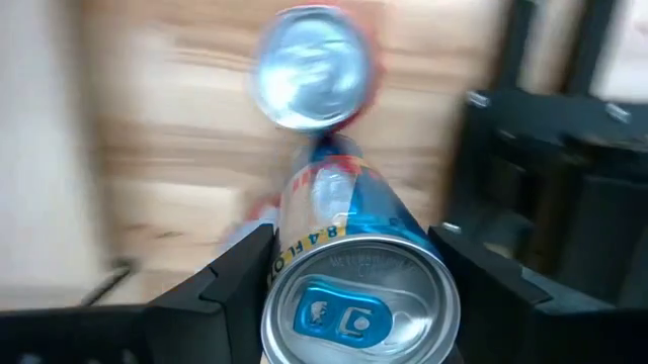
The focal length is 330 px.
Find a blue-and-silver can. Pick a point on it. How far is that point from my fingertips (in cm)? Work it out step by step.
Where the fingertips would meet: pixel (362, 238), depth: about 10.9 cm
Blue-and-silver can: pixel (360, 307), depth: about 8.1 cm
Forward = object depth - fingertip depth = 8.1 - 10.9 = -2.8 cm
Right of the fingertips: about -0.3 cm
Down from the fingertips: about 1.2 cm
Straight-line distance = sqrt(forward^2 + right^2 + down^2) = sqrt((-2.8)^2 + (-0.3)^2 + 1.2^2) = 3.1 cm
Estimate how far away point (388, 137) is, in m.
0.279
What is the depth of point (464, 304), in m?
0.082
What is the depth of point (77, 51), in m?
0.266
